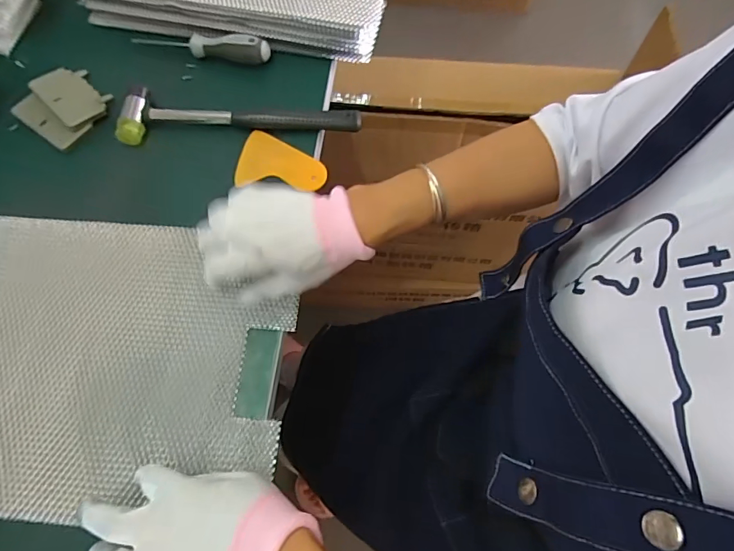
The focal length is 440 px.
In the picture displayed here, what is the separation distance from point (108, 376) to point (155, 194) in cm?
20.5

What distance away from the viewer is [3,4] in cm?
45.4

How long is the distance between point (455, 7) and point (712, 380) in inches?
65.11

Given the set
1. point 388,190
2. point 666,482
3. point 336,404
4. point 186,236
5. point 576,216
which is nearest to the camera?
point 666,482

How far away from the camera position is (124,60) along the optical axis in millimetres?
484

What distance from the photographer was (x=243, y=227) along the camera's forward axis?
1.055 ft

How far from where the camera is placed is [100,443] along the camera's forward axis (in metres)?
0.354

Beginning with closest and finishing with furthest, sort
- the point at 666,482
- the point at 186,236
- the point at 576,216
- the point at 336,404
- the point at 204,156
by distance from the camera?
the point at 666,482
the point at 576,216
the point at 186,236
the point at 204,156
the point at 336,404

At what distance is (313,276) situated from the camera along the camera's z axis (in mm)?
339

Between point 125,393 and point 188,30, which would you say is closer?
point 125,393

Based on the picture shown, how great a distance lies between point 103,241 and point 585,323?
0.408 meters

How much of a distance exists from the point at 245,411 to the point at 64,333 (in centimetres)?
18.1

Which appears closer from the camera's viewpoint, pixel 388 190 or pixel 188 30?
pixel 388 190

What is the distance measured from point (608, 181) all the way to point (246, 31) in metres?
0.398

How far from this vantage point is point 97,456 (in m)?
0.349

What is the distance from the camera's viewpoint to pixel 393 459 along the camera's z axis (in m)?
0.506

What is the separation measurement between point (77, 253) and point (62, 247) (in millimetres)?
17

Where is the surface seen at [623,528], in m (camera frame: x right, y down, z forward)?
(0.111, 0.109, 0.188)

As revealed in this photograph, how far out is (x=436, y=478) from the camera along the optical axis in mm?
476

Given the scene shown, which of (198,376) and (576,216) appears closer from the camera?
(576,216)

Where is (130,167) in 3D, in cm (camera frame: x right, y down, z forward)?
(-25.2, -11.5, 46.6)

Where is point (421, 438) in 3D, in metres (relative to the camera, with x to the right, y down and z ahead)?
(0.061, 0.184, 0.494)

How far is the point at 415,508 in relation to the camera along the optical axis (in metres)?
0.480
